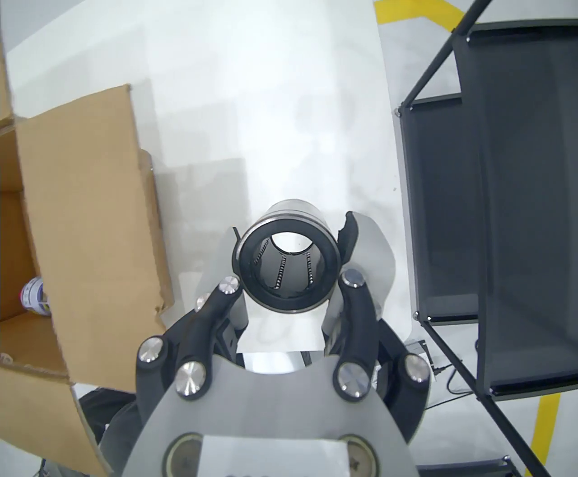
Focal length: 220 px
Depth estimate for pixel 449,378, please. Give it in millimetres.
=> 835 mm, roughly.
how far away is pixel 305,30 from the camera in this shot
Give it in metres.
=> 0.248 m.
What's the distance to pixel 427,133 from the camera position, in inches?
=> Around 29.5 in.
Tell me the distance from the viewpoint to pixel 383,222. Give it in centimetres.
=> Pixel 383,222 sits about 26.6 cm away.
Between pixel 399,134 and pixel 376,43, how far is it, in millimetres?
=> approx 719 mm
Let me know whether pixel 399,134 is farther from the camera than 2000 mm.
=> no
